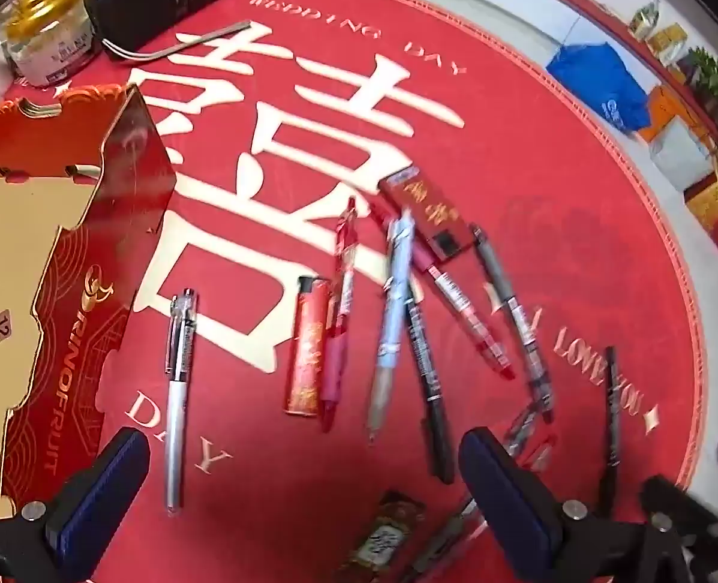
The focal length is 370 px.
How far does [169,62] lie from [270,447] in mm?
341

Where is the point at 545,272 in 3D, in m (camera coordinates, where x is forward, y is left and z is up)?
(0.251, -0.140, 0.017)

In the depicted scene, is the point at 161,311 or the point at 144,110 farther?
the point at 161,311

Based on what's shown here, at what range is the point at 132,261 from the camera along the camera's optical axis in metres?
0.180

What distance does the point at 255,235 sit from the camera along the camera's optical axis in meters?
0.221

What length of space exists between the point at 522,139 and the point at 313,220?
8.38 inches

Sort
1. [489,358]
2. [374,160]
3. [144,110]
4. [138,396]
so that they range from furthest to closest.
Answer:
[374,160]
[489,358]
[138,396]
[144,110]

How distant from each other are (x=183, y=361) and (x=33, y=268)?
0.475 feet

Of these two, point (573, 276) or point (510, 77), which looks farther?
point (510, 77)

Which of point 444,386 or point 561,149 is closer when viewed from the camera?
point 444,386

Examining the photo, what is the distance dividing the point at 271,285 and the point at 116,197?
102 mm

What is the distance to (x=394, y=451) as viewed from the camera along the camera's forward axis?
0.194 m

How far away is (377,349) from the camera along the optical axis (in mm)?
211

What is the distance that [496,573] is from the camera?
178 millimetres

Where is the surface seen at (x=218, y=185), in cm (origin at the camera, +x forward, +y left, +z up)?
(22.9, 9.2, 7.4)

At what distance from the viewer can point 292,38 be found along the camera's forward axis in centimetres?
29.4

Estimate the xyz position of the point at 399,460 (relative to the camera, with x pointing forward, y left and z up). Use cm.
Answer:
(19.3, -2.5, -9.5)

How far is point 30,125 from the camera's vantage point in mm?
153

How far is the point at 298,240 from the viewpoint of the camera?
225 millimetres

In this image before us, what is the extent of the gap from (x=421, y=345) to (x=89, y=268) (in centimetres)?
18.0

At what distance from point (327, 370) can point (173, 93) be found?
0.261 m

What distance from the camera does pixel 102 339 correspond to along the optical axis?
6.36 inches

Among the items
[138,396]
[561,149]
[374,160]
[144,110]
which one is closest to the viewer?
[144,110]
